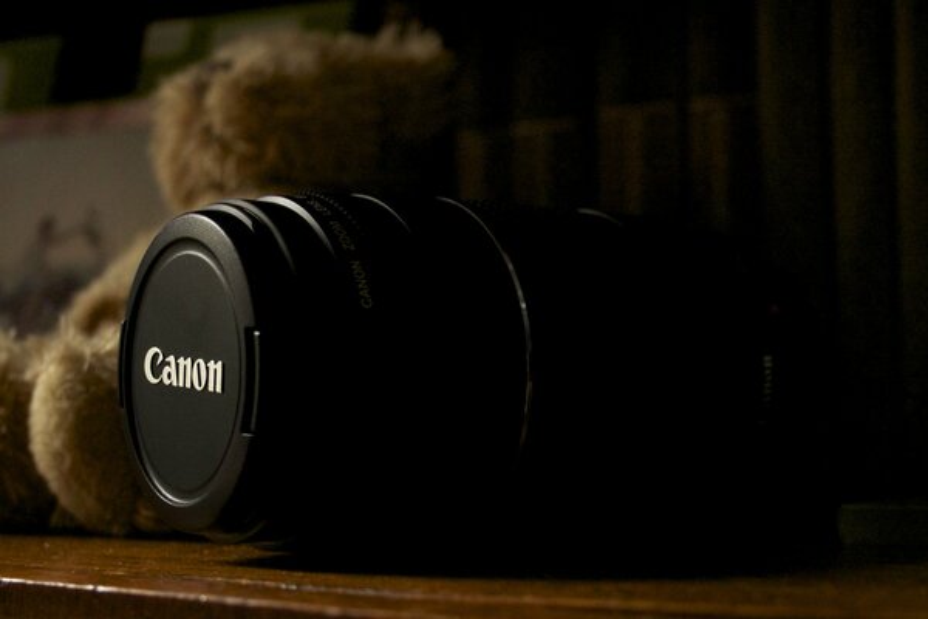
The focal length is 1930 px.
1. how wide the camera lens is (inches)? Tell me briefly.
Something like 2.4 inches.
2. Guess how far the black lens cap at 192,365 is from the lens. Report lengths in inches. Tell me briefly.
Approximately 14.4 inches.
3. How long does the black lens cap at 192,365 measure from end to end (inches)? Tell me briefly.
Roughly 2.3 inches.
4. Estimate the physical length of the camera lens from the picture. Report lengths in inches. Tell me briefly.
I'd say 5.1 inches.
